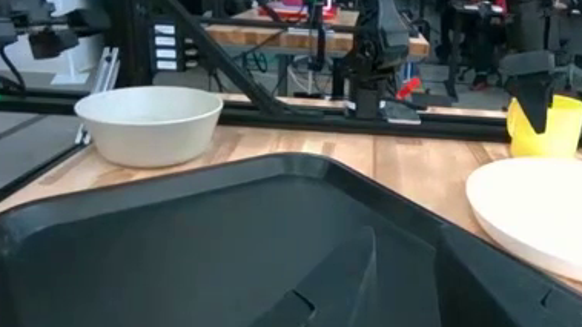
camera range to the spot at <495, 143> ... 28.4 inches
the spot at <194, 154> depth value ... 25.2 inches
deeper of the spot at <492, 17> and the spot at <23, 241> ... the spot at <492, 17>
